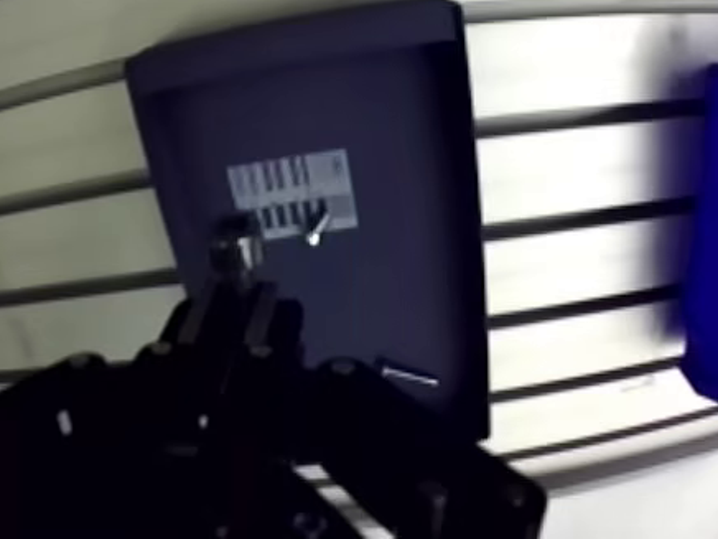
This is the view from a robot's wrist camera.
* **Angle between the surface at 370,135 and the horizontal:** 1°
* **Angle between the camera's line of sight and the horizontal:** 61°
